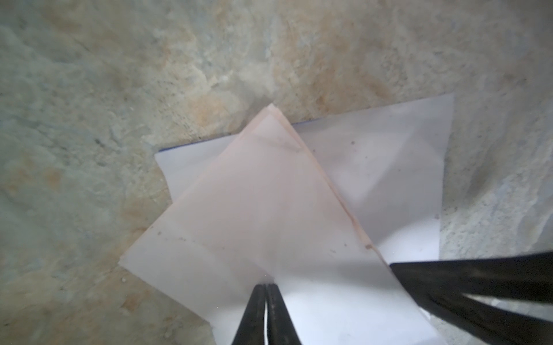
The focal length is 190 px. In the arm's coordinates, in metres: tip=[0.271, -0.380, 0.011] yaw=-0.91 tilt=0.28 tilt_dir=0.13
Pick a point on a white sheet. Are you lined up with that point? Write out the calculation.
White sheet: pixel (389, 167)
Where the gripper would land: (264, 290)
Error right in the image ≈ 0.058 m
Error up in the image ≈ 0.058 m
Image right, in the arm's axes = (cos(yaw), sin(yaw)) = (cos(-0.91), sin(-0.91)) = (0.614, -0.790)
Image up, in the arm's axes = (-sin(yaw), cos(yaw)) = (0.790, 0.614)
Move = error right · image right + error up · image up = 0.058 · (0.614, -0.790) + 0.058 · (0.790, 0.614) = (0.081, -0.010) m
New position = tip + move = (0.271, -0.380) + (0.081, -0.010) = (0.352, -0.390) m
Length of the move = √(0.081² + (-0.010)²) = 0.082 m
Lined up (within 0.02 m)? 0.082 ≥ 0.02, so no
